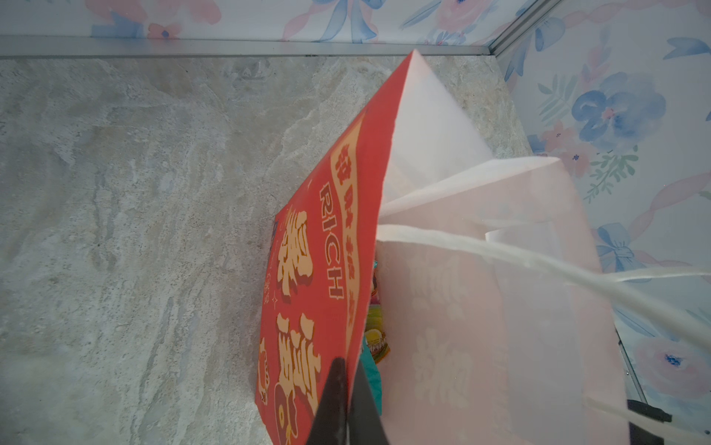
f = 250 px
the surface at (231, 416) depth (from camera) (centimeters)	27.0
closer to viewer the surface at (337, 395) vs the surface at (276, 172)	surface at (337, 395)
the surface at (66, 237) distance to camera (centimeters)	24.1
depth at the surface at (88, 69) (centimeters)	27.3
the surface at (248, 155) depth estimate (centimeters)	33.1
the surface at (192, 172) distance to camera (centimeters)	29.9
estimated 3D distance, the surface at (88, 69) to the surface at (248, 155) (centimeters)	17.9
